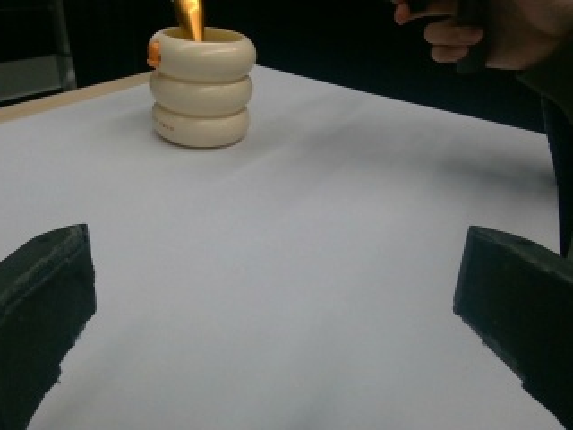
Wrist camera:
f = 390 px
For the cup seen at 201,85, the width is 97 mm.
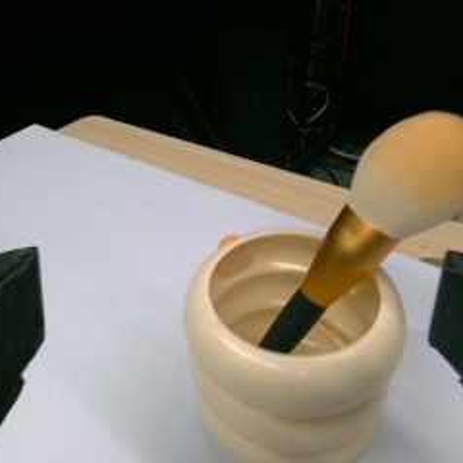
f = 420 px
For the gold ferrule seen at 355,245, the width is 23 mm.
